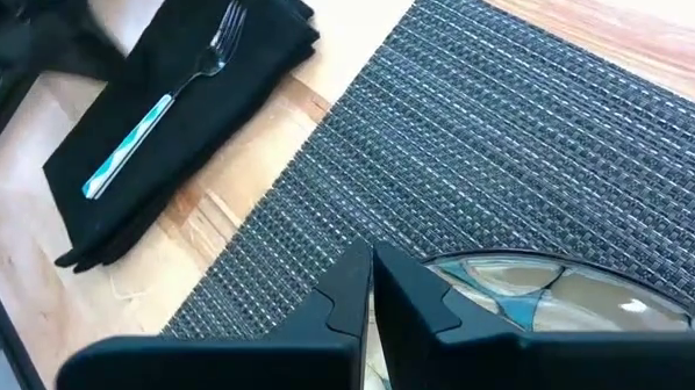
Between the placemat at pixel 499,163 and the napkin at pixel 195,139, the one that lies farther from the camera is the napkin.
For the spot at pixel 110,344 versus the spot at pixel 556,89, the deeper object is the spot at pixel 556,89.
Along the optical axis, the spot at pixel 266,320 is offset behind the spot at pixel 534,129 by 32 millimetres.
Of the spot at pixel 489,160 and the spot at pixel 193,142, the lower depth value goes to the spot at pixel 489,160.
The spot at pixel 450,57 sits 207 millimetres from the camera.
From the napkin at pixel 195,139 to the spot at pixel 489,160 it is 185 millimetres.
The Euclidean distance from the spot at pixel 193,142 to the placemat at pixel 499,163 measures 191 millimetres.
